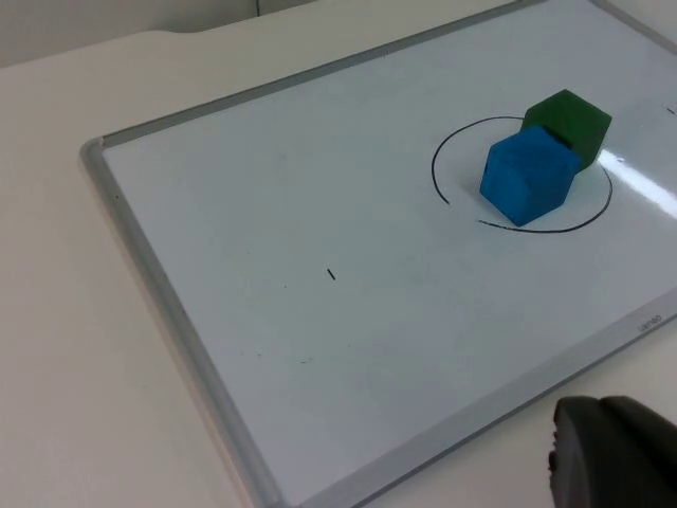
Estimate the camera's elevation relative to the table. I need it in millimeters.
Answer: 374
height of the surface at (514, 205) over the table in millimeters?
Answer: 23
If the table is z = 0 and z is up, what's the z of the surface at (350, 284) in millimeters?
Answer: 0
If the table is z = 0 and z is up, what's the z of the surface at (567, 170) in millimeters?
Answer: 50
